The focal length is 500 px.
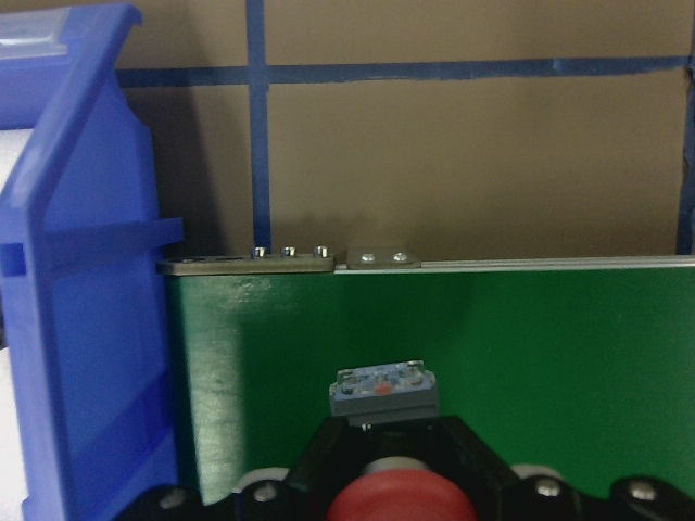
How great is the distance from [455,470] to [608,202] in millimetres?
215

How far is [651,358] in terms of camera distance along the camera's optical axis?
0.228 m

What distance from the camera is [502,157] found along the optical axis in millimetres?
287

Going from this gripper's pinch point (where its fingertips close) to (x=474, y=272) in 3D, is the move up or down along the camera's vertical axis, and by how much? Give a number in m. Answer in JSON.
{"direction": "up", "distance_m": 0.053}

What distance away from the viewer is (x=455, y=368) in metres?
0.230

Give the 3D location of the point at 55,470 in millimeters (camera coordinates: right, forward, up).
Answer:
(-96, 164, -68)

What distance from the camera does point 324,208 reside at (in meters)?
0.292

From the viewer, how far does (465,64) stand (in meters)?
0.281

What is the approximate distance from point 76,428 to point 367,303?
123 mm

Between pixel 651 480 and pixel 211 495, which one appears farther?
pixel 211 495

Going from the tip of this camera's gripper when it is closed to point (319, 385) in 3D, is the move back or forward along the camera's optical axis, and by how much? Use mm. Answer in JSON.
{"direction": "forward", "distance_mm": 71}

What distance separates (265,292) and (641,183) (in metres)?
0.221

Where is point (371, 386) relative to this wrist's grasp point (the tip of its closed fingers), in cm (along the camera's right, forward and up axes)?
(-0.5, 0.2, 1.7)

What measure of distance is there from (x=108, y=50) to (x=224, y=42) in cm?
8.4

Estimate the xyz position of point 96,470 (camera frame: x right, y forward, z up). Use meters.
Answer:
(-0.097, 0.192, -0.080)

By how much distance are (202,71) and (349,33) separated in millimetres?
85

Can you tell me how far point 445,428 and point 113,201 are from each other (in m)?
0.172

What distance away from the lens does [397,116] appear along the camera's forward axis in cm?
28.5

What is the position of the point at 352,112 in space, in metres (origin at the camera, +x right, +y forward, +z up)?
(0.001, 0.285, 0.085)

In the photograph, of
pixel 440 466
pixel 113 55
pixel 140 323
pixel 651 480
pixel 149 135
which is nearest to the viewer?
pixel 651 480

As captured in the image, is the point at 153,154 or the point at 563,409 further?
the point at 153,154

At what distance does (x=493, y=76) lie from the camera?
281mm

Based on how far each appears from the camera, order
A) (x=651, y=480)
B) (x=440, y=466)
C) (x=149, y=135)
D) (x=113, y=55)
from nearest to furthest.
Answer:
(x=651, y=480)
(x=440, y=466)
(x=113, y=55)
(x=149, y=135)

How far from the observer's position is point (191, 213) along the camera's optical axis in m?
0.293

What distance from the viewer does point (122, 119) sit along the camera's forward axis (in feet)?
0.790

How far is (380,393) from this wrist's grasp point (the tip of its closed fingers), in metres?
0.018
